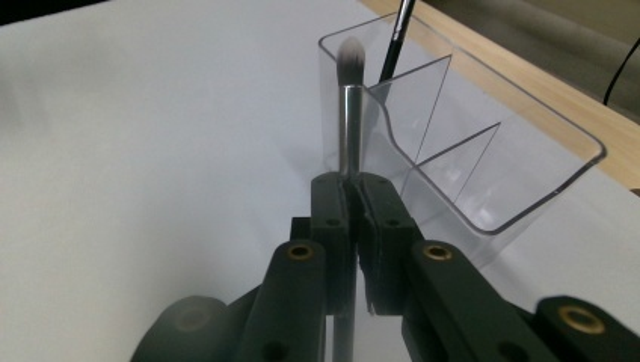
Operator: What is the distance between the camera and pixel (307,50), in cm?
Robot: 34.2 centimeters
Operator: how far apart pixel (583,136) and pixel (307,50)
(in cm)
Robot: 27.1 centimeters
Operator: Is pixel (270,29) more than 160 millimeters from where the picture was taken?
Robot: yes
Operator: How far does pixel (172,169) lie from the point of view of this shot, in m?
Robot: 0.254 meters
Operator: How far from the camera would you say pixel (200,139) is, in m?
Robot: 0.272 meters
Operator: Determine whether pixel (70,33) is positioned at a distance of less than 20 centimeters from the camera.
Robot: no
